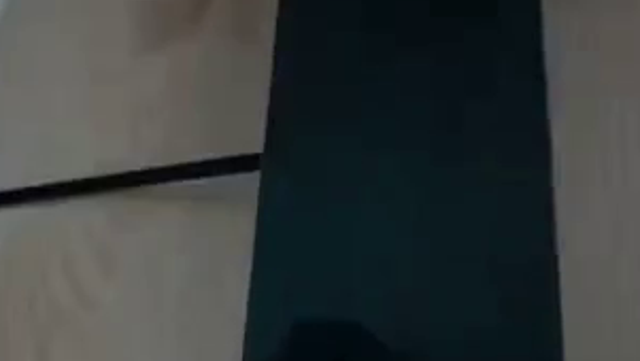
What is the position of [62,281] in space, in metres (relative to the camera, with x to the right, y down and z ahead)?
(-0.064, 0.025, 0.166)

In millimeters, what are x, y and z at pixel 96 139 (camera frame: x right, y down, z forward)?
(-59, -11, 179)

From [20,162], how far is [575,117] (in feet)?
0.456

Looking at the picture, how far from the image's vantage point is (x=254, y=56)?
176 mm

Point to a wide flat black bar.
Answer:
(409, 102)

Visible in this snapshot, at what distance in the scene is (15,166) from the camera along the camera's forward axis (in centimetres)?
18.2

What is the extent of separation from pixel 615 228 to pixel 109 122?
0.123 metres

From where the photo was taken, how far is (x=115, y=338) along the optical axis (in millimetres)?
157

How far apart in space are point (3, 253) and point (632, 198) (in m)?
0.149

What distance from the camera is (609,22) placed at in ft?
0.513

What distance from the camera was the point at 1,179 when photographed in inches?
7.17

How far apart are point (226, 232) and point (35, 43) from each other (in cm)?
8.9

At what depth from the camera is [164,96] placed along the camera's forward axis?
179 mm

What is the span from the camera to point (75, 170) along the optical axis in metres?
0.177

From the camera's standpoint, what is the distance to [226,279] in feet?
0.511
